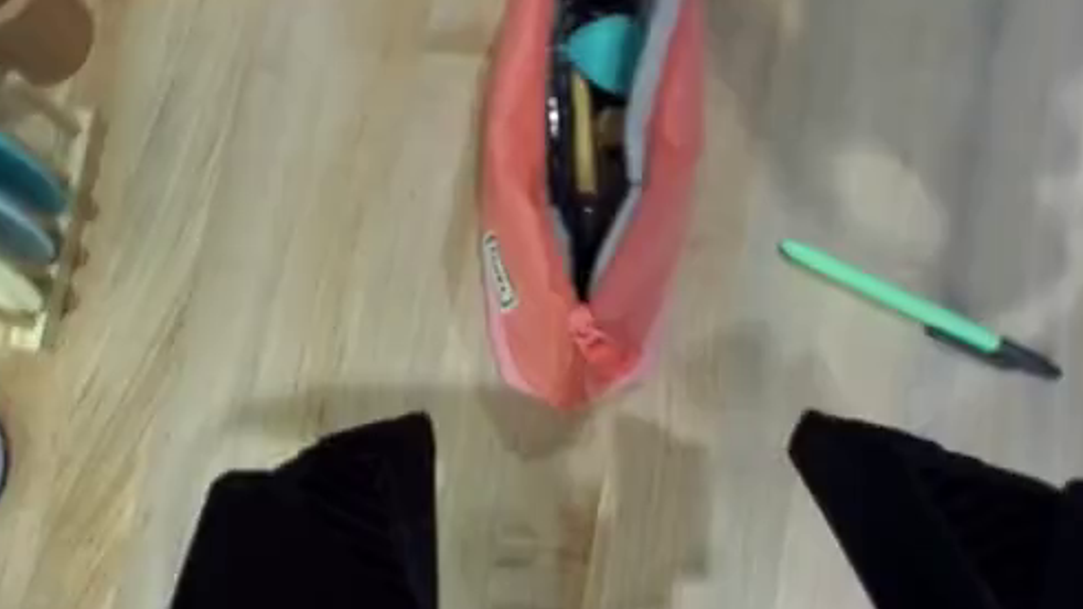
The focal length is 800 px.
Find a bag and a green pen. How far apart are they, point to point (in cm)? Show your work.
Bag: pixel (550, 314), depth ≈ 33.2 cm
Green pen: pixel (951, 327), depth ≈ 39.4 cm
Gap in the image plane ≈ 20.6 cm
Depth gap = 39.4 - 33.2 = 6.2 cm
Straight-line distance = √(gap in the image plane² + depth gap²) = √(20.6² + 6.2²) = 21.5 cm
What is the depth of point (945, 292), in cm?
40.4
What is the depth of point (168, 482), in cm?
40.9
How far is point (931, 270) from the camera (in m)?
0.406
